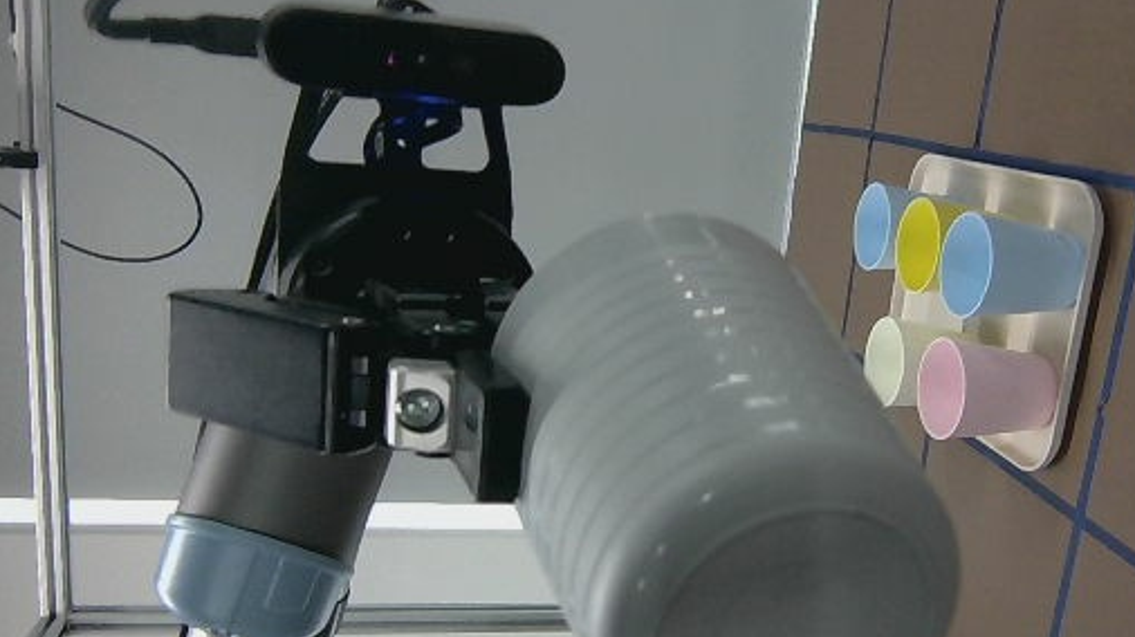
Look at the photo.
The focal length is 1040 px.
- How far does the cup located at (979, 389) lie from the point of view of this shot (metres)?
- It's about 0.751 metres away.
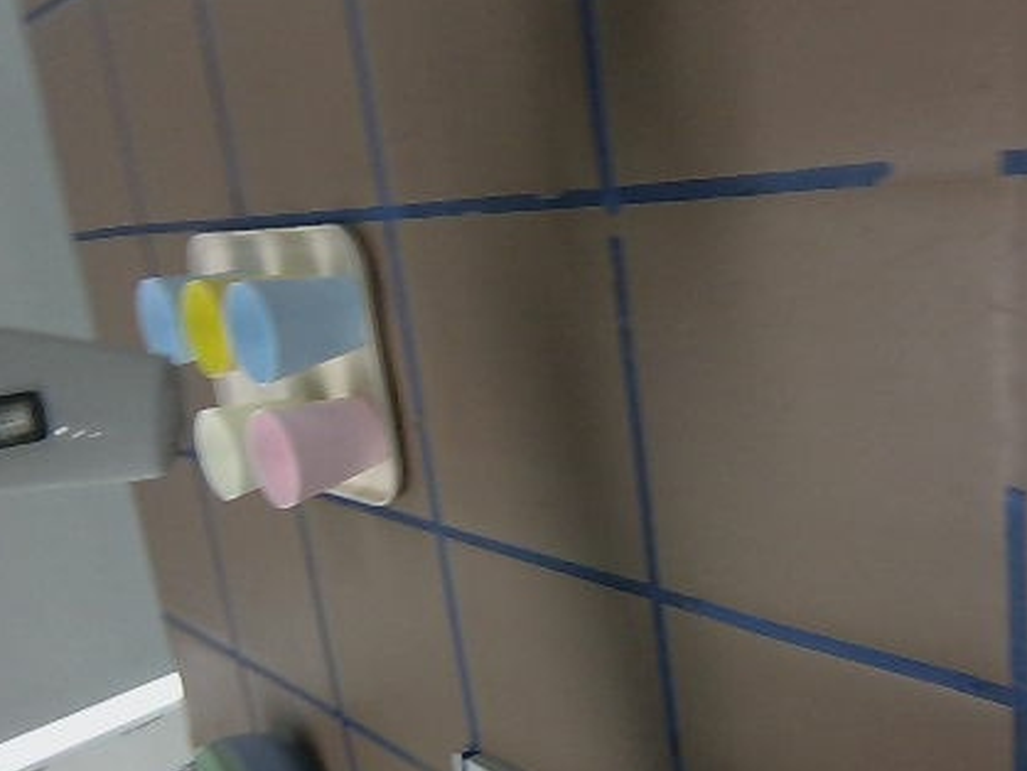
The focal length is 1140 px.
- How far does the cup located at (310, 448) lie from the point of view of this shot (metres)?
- It's about 0.836 metres away.
